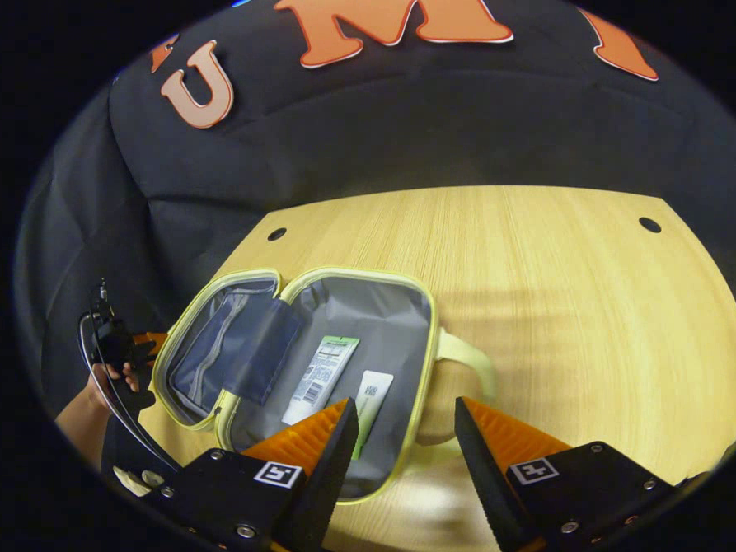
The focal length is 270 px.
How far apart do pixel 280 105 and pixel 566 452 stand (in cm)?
67.2

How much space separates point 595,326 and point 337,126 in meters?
0.592

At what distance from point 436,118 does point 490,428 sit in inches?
20.24

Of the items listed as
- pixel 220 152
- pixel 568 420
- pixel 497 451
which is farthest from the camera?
pixel 220 152

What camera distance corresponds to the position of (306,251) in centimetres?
54.6

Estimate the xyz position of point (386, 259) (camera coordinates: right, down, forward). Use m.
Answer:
(0.030, -0.031, 0.444)

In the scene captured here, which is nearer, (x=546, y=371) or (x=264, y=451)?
(x=264, y=451)

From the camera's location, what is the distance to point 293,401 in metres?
0.248

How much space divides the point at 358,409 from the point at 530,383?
0.187 m

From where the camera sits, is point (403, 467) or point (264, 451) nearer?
point (264, 451)

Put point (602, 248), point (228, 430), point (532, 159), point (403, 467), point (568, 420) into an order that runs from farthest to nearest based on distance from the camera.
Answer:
1. point (532, 159)
2. point (602, 248)
3. point (228, 430)
4. point (568, 420)
5. point (403, 467)

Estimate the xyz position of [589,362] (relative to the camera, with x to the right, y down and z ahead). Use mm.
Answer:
(246, 109, 201)

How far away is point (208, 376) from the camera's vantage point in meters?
0.310

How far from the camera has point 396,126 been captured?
1.417ft

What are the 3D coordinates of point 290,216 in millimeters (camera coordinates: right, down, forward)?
(-225, -194, 717)

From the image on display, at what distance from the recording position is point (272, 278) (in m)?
0.401

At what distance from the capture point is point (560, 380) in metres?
0.205

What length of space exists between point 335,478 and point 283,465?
30 mm

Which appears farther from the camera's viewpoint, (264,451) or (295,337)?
(295,337)

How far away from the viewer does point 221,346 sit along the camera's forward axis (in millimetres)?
348

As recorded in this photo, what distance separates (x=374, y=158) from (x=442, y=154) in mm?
144

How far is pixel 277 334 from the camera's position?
0.308 m

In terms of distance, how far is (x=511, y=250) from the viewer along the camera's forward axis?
0.366 meters
